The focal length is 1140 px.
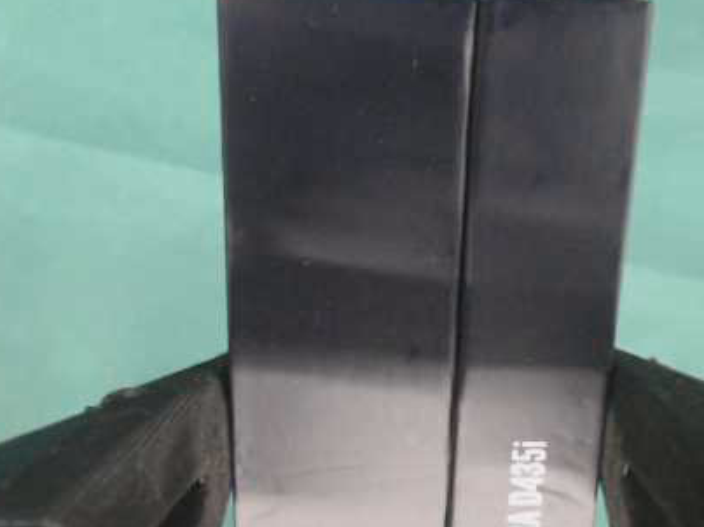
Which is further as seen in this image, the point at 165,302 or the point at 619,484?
the point at 165,302

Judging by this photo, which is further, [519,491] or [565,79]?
[519,491]

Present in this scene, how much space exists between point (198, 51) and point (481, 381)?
0.279m

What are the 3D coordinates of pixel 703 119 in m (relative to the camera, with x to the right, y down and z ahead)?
(0.121, -0.050, 0.390)

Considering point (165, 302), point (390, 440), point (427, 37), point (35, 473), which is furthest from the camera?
point (165, 302)

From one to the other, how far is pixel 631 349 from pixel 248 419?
0.285 metres

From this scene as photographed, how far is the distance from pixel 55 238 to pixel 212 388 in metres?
0.295

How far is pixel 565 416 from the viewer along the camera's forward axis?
147 mm

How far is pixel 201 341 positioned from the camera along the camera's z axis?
0.423 meters

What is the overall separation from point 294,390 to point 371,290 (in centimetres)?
1.7

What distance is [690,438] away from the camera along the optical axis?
11.0cm

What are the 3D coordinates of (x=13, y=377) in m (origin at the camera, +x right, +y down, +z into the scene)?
(-0.127, 0.043, 0.431)

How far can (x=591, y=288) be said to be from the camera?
0.462ft

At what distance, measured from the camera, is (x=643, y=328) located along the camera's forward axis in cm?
40.7

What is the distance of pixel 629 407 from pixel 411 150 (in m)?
0.039

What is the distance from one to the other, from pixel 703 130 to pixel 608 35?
279 mm

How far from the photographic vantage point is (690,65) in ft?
1.268

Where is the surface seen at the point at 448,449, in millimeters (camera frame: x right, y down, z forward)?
(13, 25, 149)

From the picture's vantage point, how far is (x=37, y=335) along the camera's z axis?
16.81 inches

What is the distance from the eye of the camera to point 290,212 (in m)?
0.137

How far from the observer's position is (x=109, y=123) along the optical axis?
1.339ft

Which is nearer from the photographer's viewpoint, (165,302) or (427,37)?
(427,37)

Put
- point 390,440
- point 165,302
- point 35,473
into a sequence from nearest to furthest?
point 35,473 < point 390,440 < point 165,302
